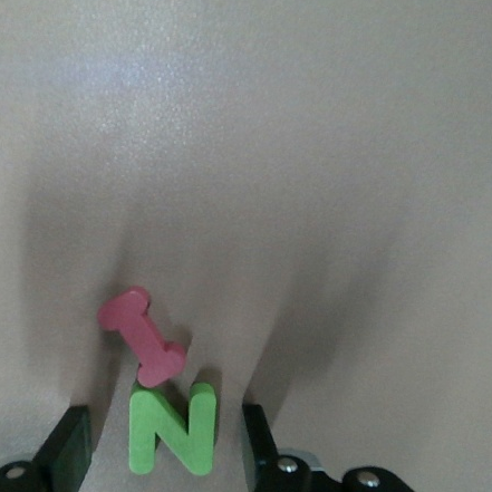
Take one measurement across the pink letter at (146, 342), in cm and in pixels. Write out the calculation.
True span ~ 3.2 cm
Opposite edges: (115, 296), (170, 377)
Span in the image = sqrt((170 - 115)**2 + (377 - 296)**2) = 98 px
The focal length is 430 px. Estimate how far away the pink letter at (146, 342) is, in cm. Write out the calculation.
Depth = focal length * true span / span in the image = 430 * 3.2 / 98 = 14.0 cm
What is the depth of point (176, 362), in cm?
14.1
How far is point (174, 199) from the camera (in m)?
0.14
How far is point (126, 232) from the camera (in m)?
0.14
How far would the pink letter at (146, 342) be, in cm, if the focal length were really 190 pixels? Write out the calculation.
Depth = focal length * true span / span in the image = 190 * 3.2 / 98 = 6.2 cm
